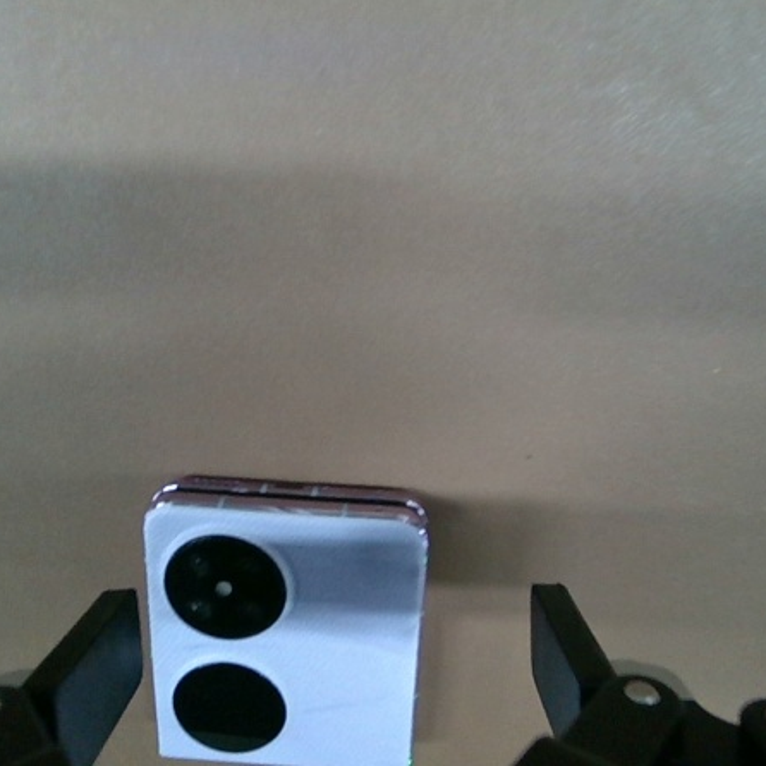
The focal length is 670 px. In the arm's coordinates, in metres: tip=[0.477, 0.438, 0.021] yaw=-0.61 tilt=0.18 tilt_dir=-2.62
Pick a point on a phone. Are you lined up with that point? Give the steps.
Phone: pixel (287, 636)
Where the gripper would land: (339, 584)
Error right in the image ~ -0.014 m
Error up in the image ~ -0.016 m
Image right, in the arm's axes = (cos(yaw), sin(yaw)) = (cos(-0.61), sin(-0.61)) = (0.820, -0.573)
Image up, in the arm's axes = (-sin(yaw), cos(yaw)) = (0.573, 0.820)
Move = error right * image right + error up * image up = -0.014 * (0.820, -0.573) + (-0.016) * (0.573, 0.820) = (-0.021, -0.005) m
New position = tip + move = (0.477, 0.438) + (-0.021, -0.005) = (0.456, 0.433) m
Length of the move = sqrt((-0.021)**2 + (-0.005)**2) = 0.022 m
Lined up (within 0.02 m)? 0.022 >= 0.02, so no
